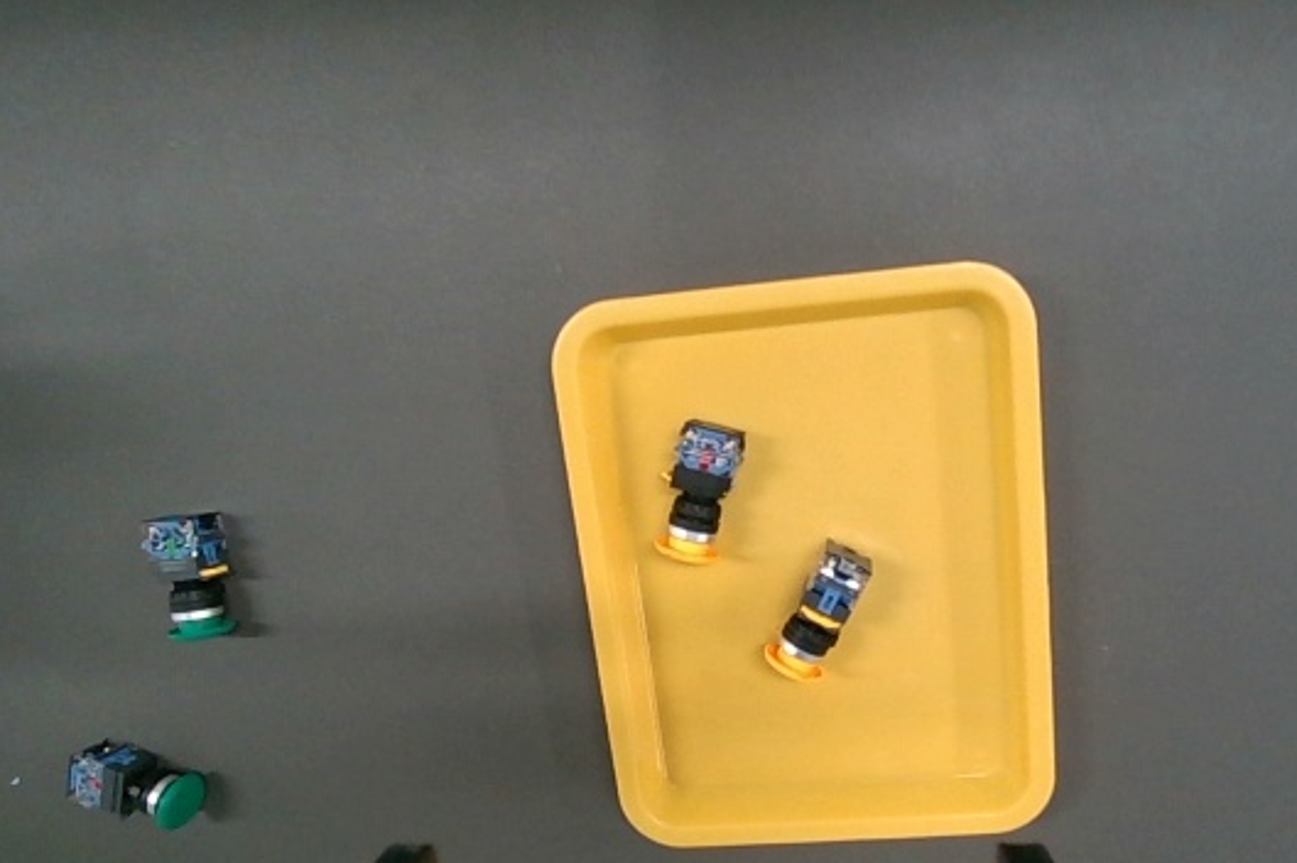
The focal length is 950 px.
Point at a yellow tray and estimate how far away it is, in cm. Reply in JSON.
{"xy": [883, 391], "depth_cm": 54.1}
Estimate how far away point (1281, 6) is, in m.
0.477
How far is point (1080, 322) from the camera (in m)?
0.523
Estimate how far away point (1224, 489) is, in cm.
53.5
